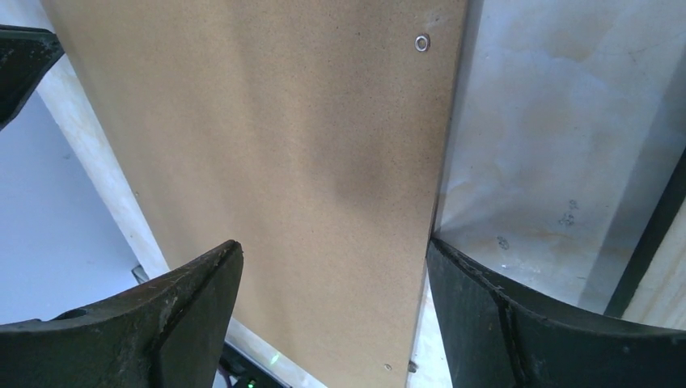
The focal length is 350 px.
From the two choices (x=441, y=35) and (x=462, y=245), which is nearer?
(x=441, y=35)

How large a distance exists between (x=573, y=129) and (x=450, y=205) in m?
0.049

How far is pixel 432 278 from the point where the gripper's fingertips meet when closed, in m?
0.042

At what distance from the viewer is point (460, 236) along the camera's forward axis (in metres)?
0.137

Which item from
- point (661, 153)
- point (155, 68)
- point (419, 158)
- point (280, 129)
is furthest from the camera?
point (155, 68)

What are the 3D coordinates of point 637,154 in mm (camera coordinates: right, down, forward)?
(76, -11, 89)

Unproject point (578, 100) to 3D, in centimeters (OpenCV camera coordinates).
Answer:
(6.1, -2.5, 9.0)

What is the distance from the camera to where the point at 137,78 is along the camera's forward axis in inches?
8.89

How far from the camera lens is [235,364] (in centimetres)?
44.4

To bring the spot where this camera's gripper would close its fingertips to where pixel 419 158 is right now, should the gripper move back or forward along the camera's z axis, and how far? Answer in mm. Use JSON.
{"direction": "back", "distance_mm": 20}

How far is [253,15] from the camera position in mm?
140

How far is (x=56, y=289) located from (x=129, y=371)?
1.898ft

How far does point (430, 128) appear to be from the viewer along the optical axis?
0.394ft

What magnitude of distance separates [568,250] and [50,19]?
14.04 inches

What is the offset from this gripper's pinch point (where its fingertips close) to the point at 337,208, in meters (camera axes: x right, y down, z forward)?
(0.001, -0.014, 0.024)

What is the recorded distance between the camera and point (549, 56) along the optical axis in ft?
0.292

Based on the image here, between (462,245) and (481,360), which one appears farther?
(462,245)

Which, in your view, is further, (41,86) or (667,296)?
(41,86)

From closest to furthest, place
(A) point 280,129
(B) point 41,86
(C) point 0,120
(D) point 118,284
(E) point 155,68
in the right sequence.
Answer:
(A) point 280,129 → (E) point 155,68 → (C) point 0,120 → (B) point 41,86 → (D) point 118,284

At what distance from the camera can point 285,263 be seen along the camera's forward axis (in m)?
0.234

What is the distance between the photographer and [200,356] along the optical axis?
0.102m

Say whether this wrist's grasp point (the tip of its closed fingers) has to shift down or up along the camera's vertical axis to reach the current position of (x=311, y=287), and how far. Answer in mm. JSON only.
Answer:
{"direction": "down", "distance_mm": 40}

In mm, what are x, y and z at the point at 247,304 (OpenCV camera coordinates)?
(-89, 100, 323)

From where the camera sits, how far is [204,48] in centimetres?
16.9

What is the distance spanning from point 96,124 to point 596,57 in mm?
379

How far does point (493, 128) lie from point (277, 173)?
114mm

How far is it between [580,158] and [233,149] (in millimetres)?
166
